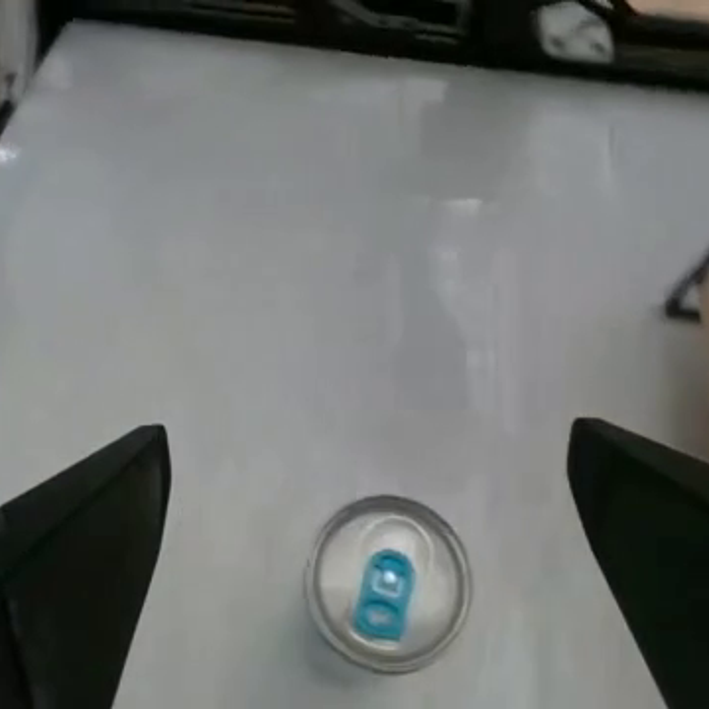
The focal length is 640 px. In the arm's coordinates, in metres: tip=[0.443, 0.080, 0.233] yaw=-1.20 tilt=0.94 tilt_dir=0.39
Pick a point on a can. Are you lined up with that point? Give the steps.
Can: at (385, 570)
Where the gripper would land, going straight down: (351, 601)
Error right in the image ~ 0.011 m
Error up in the image ~ 0.009 m
Image right, in the arm's axes = (cos(yaw), sin(yaw)) = (cos(-1.20), sin(-1.20)) = (0.362, -0.932)
Image up, in the arm's axes = (-sin(yaw), cos(yaw)) = (0.932, 0.362)
Move = error right * image right + error up * image up = 0.011 * (0.362, -0.932) + 0.009 * (0.932, 0.362) = (0.012, -0.007) m
Target = tip + move = (0.443, 0.080) + (0.012, -0.007) = (0.455, 0.073) m
Distance to move = sqrt(0.012**2 + (-0.007)**2) = 0.014 m
Lined up (within 0.02 m)? 0.014 < 0.02, so yes
